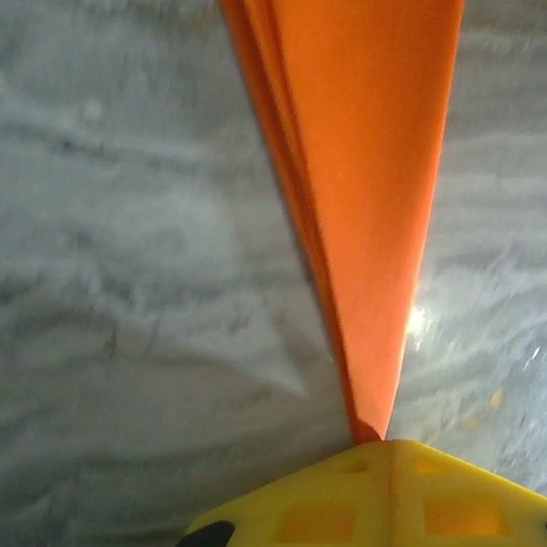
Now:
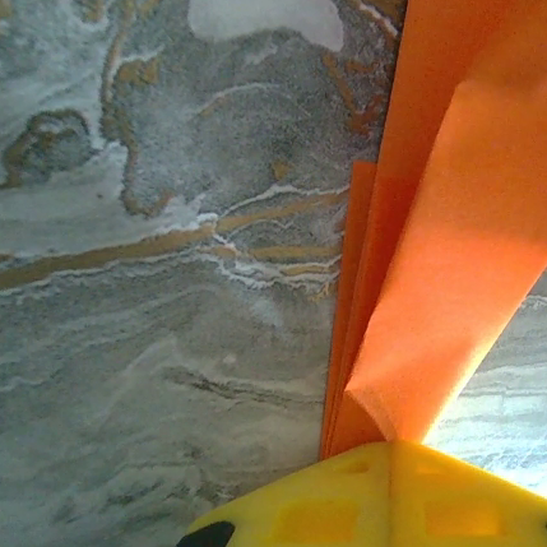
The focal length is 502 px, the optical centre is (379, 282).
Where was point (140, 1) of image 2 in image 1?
out of view
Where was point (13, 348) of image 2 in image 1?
out of view
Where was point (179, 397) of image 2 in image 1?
[35, 162]
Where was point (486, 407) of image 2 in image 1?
[477, 187]
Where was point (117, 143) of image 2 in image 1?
out of view
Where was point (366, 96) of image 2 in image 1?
out of view
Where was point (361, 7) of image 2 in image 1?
out of view
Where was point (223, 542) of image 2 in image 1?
on the gripper
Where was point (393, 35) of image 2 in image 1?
out of view
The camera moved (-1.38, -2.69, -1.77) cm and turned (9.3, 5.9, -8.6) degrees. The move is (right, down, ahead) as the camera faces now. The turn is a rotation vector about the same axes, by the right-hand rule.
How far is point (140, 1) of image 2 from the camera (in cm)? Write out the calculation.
Same point in image 1: out of view, so can't triangulate
Depth by eye ~ 5.8 cm
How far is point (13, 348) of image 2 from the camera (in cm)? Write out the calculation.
Same point in image 1: out of view, so can't triangulate
Depth by eye ~ 5.9 cm
